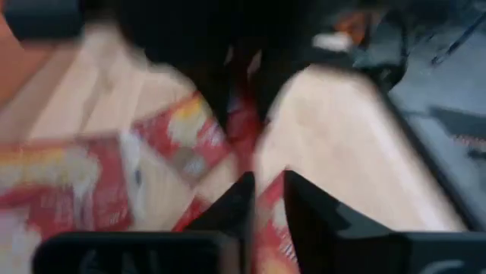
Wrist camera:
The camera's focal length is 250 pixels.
How far must the jaws travel forward to reach the level of the red popcorn bag at pixel column 183, row 133, in inches? Leave out the unit.
Answer: 6.9
Relative to my gripper, is the red popcorn bag at pixel column 183, row 133 on the left or the right?
Answer: left
